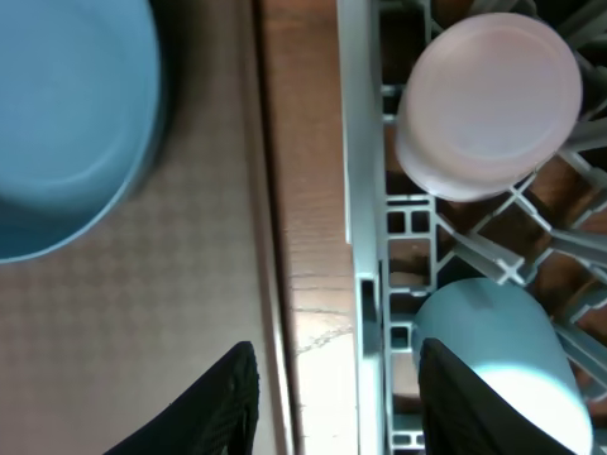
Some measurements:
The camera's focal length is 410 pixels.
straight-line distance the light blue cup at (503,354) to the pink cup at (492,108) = 3.8 in
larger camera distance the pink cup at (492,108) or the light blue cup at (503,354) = the light blue cup
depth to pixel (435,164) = 5.6 in
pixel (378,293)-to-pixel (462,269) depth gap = 3.2 in
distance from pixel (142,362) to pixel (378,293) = 7.6 in
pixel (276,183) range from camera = 10.0 in
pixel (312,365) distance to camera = 10.4 in
